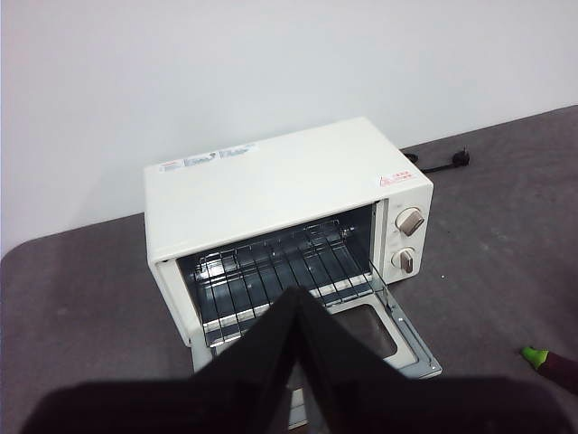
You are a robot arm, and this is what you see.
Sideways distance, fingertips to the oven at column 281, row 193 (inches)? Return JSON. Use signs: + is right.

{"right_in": -0.8}

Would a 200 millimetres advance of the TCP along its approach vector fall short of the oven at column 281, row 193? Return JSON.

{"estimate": true}

